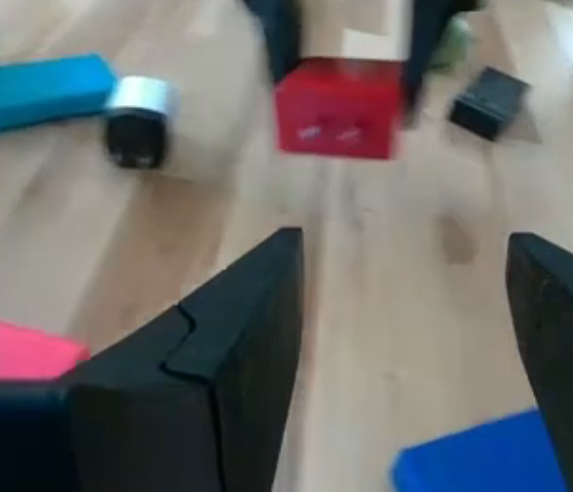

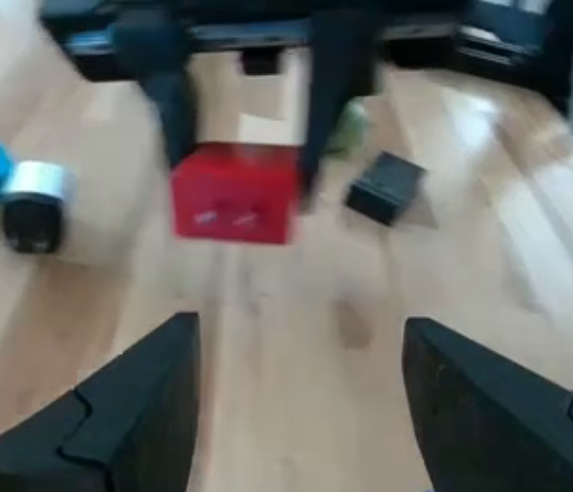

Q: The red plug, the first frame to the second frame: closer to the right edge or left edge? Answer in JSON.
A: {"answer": "left edge"}
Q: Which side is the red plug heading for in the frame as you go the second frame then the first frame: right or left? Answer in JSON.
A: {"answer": "right"}
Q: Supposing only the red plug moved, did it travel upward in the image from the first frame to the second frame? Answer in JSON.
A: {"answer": "no"}
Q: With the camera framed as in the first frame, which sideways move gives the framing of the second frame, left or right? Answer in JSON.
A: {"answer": "right"}
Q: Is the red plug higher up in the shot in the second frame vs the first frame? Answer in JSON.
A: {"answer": "no"}
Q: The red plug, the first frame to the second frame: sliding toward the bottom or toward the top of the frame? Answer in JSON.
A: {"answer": "toward the bottom"}
